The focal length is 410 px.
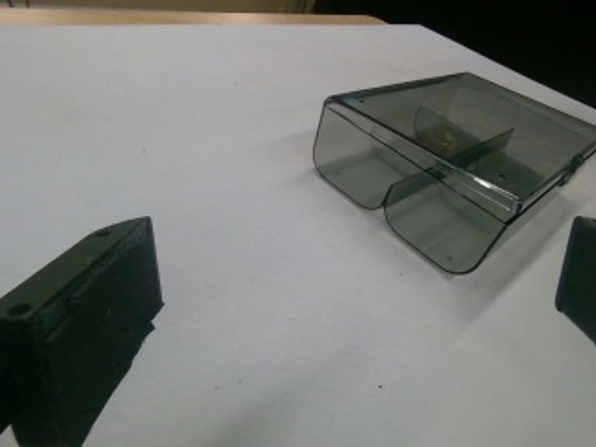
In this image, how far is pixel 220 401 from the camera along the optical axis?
0.463 ft

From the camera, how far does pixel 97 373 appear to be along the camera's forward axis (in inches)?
2.74

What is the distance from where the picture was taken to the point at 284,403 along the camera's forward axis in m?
0.14

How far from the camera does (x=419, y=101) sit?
0.31 m

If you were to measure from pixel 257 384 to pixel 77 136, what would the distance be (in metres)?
0.18

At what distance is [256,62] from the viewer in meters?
0.39

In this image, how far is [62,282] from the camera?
64 mm

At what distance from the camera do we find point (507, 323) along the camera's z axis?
0.650ft

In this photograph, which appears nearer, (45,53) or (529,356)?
(529,356)

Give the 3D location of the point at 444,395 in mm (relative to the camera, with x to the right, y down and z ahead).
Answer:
(59, 70, 160)

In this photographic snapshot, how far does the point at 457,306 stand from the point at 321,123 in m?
0.13

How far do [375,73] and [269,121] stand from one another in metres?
0.20

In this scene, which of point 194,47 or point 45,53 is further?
point 194,47

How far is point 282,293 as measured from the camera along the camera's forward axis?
7.19 inches

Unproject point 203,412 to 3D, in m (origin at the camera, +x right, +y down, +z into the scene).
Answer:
(-0.032, 0.064, 0.137)

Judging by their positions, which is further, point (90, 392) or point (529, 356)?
point (529, 356)

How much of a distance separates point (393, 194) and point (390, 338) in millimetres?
82

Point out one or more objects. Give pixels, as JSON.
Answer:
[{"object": "box", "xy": [455, 159]}]
